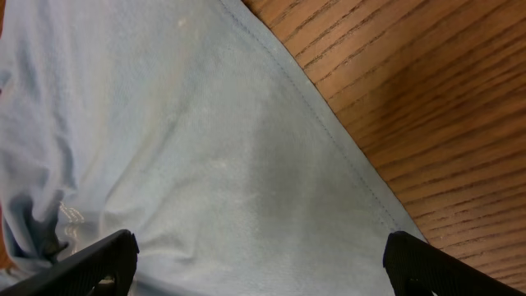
Could you tell me how far to the left or right the grey cloth at <176, 141> is from the fingers? Round it. Use a full sentence. -> The side offset from the fingertips to the grey cloth at <176, 141> works out to 6 centimetres to the left.
Find the depth of the grey cloth at <176, 141>. Round it. Use a full sentence. -> The camera is separated from the grey cloth at <176, 141> by 20 centimetres.
